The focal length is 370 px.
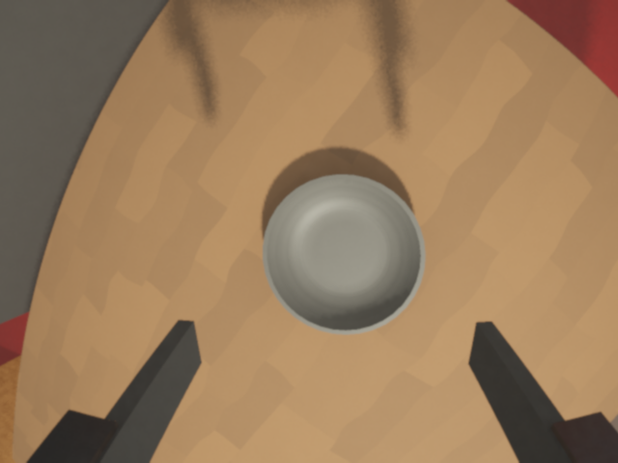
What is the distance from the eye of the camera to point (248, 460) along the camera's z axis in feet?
0.963

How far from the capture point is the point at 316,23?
231mm

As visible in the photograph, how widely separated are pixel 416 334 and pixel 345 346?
5.3cm

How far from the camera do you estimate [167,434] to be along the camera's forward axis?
1.010ft

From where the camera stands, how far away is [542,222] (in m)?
0.220

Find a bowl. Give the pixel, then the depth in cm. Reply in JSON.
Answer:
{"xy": [344, 254], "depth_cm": 24.6}

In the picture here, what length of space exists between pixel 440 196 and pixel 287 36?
15.5 cm

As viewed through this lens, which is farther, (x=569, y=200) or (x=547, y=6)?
(x=547, y=6)

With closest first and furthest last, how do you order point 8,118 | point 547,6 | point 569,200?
point 569,200, point 8,118, point 547,6

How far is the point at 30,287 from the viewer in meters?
0.687

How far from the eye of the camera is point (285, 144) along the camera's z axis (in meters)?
0.247

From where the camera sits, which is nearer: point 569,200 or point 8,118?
point 569,200

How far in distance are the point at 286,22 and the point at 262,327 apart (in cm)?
22.4

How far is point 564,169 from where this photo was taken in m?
0.211

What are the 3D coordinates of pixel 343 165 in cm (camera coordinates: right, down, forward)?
(2.3, -4.4, 24.2)

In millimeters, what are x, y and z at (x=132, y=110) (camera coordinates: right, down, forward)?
(-145, -98, 267)

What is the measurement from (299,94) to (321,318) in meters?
0.153

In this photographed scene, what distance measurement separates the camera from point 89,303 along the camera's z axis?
0.992 ft
